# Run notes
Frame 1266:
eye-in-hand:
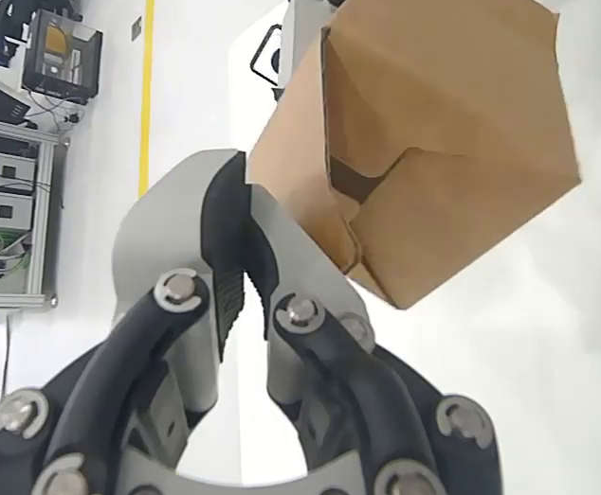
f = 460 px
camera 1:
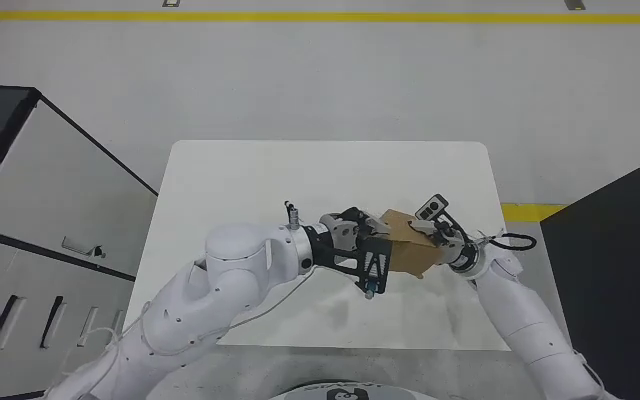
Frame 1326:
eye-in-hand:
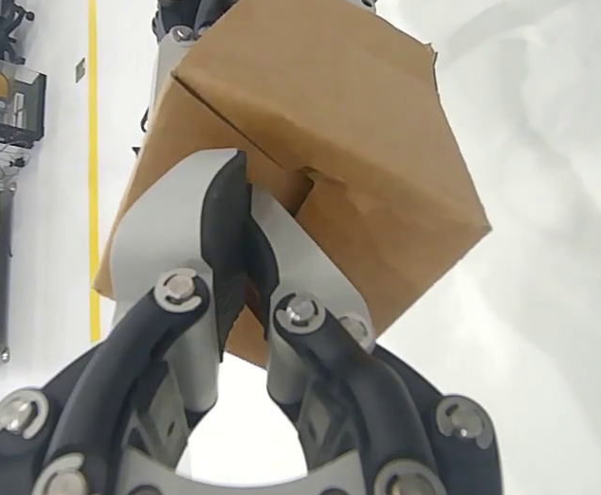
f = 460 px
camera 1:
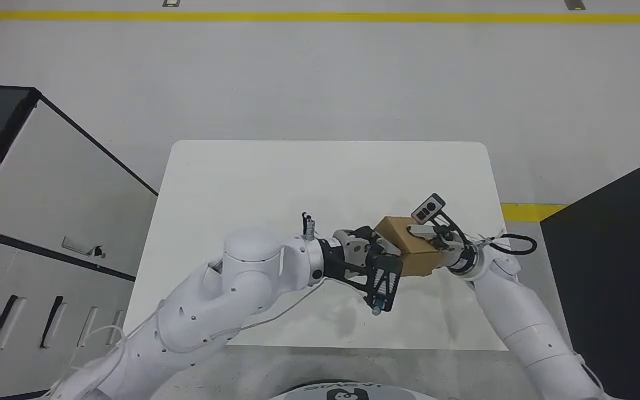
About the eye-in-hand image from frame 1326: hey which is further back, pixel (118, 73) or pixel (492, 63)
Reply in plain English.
Pixel (118, 73) is further.
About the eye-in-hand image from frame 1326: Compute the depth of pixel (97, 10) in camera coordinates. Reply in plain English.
Roughly 229.3 cm from the viewpoint.
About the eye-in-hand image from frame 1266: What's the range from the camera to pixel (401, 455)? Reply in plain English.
Roughly 7.1 cm.
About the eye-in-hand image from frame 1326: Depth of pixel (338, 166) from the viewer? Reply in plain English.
Approximately 11.4 cm.
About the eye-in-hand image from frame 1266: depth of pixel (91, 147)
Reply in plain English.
About 269.6 cm.
